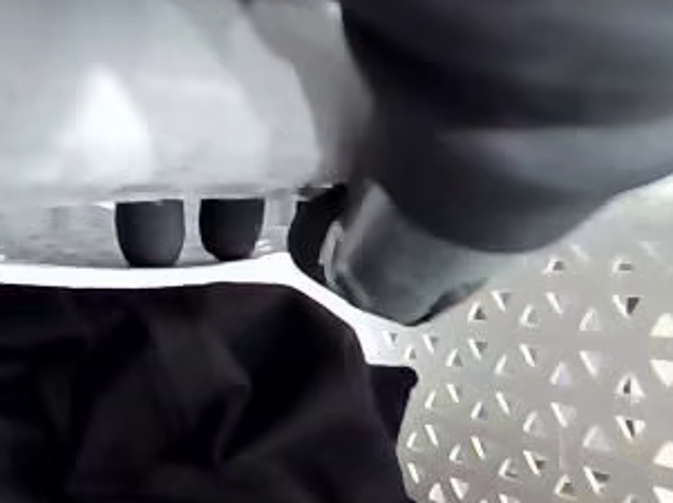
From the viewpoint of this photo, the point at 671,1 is 1.9 in away.
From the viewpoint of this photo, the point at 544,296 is 8.7 in away.
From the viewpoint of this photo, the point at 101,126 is 2.8 in away.
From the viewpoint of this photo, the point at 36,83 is 2.6 in away.
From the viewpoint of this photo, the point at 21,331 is 6.3 in away.
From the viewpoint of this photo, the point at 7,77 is 2.5 in away.
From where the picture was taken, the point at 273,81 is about 3.1 in away.
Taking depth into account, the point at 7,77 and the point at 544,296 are 7.4 in apart.
